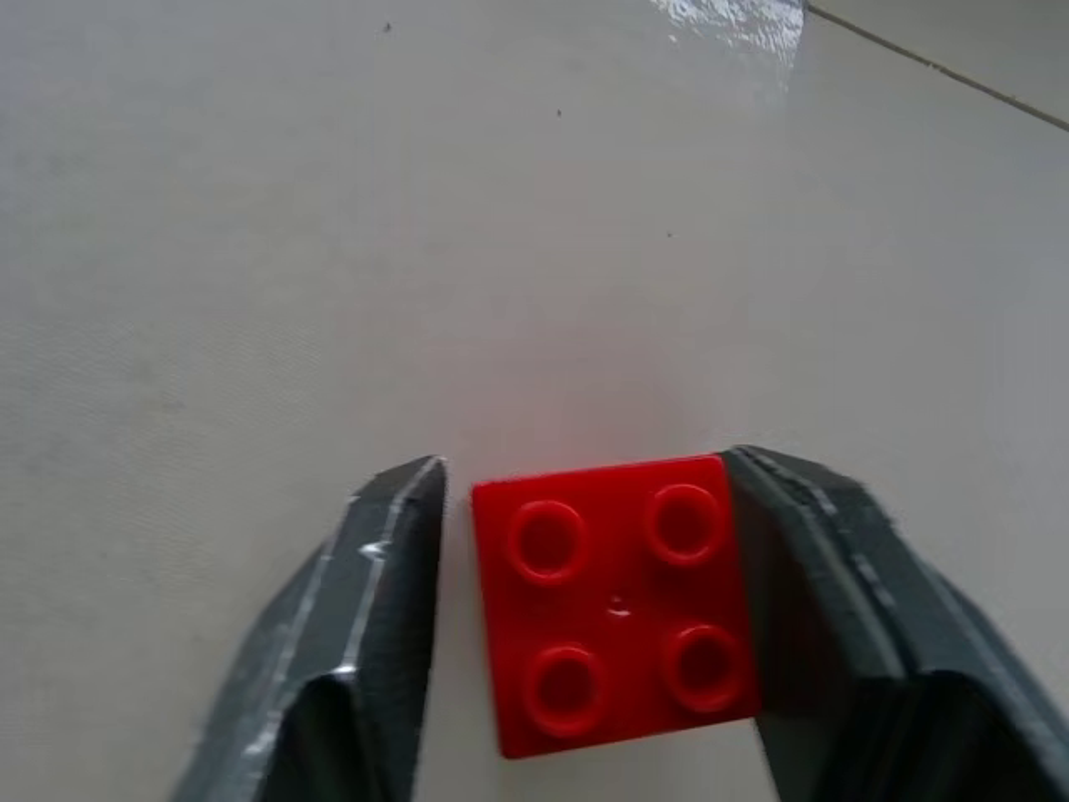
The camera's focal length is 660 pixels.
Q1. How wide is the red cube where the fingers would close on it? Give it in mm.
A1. 33 mm.

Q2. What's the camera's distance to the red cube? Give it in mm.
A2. 86 mm.

